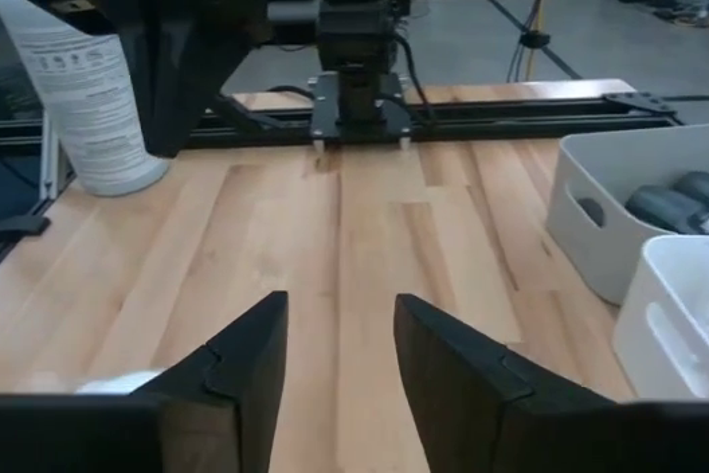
### If the white cylinder seen at x=75, y=63 were moved to the opposite side of the gripper, would it then be to the left of the gripper from the camera's view?
no

### Would the white cylinder seen at x=75, y=63 get closer to the centre if the camera's view shifted right?
no

